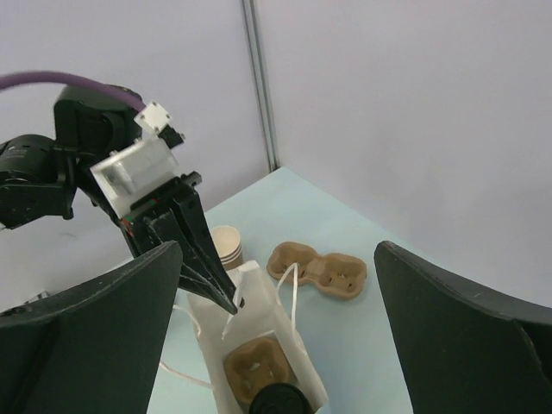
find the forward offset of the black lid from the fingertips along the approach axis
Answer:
roughly 1.3 centimeters
